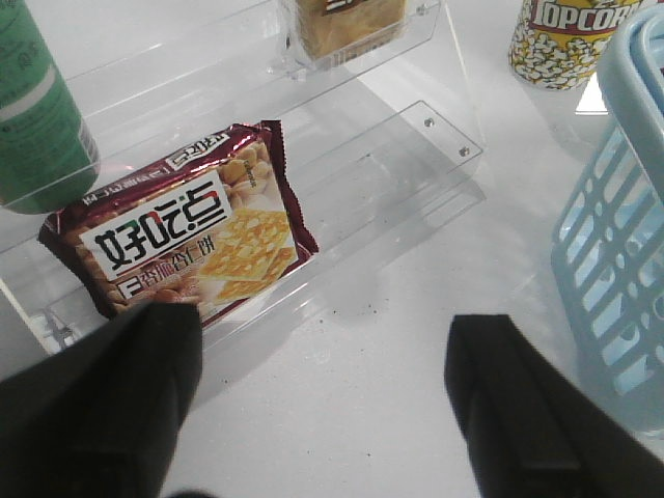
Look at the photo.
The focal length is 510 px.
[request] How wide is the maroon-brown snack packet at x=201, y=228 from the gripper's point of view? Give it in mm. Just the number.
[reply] 136
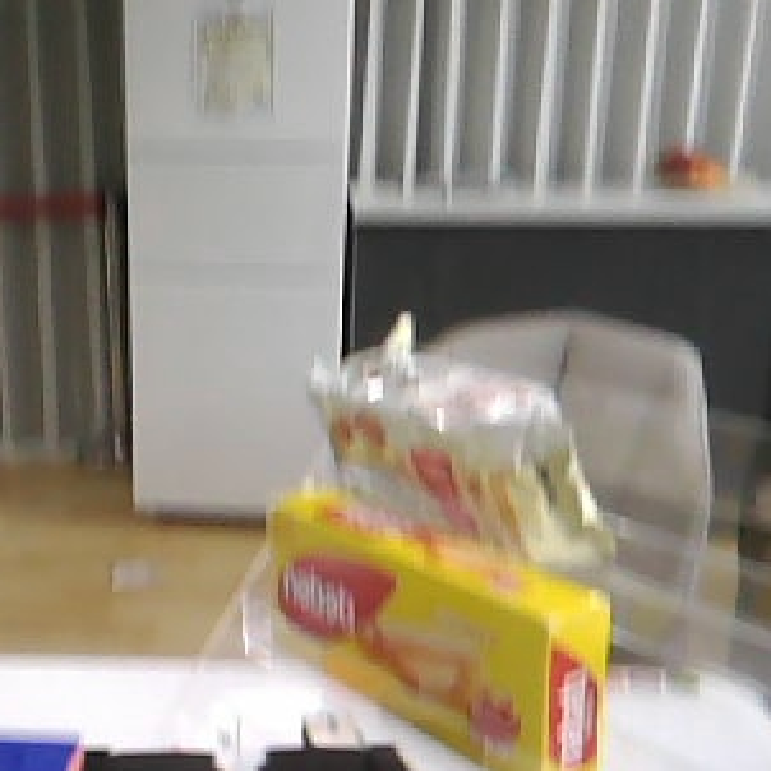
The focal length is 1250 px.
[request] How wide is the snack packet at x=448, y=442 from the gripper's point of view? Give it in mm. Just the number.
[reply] 79
